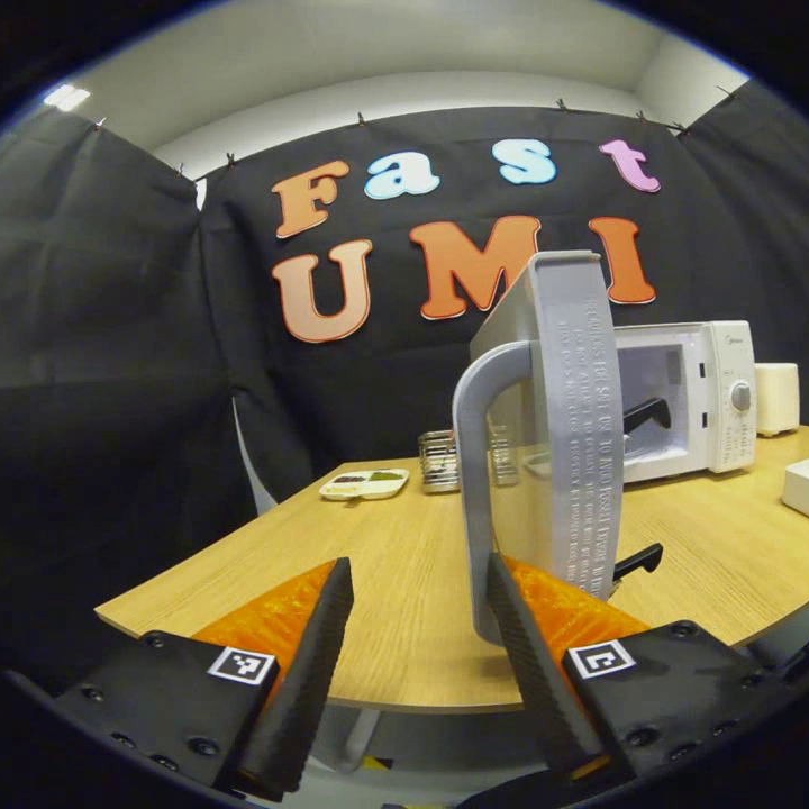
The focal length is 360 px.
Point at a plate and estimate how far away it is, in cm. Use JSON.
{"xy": [364, 482], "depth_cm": 69.4}
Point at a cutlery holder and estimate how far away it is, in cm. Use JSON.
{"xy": [438, 463], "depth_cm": 64.3}
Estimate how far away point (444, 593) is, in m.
0.279
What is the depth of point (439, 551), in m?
0.374
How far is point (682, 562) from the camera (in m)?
0.218
